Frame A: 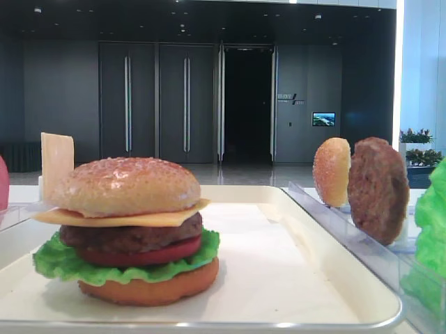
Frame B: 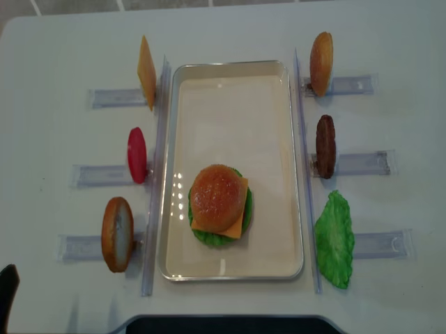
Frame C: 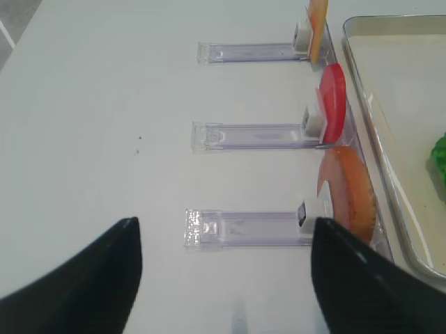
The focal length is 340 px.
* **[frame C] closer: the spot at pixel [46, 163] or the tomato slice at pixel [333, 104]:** the tomato slice at pixel [333, 104]
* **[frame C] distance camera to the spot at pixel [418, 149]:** 13.2 inches
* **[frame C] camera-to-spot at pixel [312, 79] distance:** 16.6 inches
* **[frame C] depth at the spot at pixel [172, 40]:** 19.6 inches
